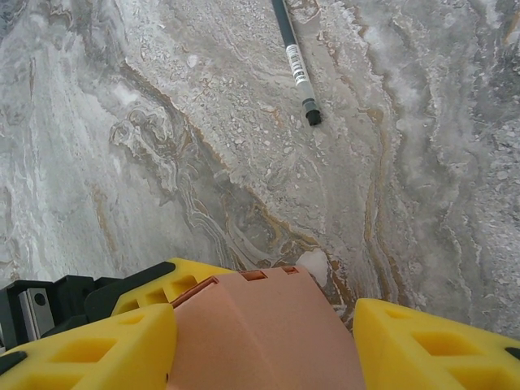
gripper tip distance to the pen - 14.6 cm
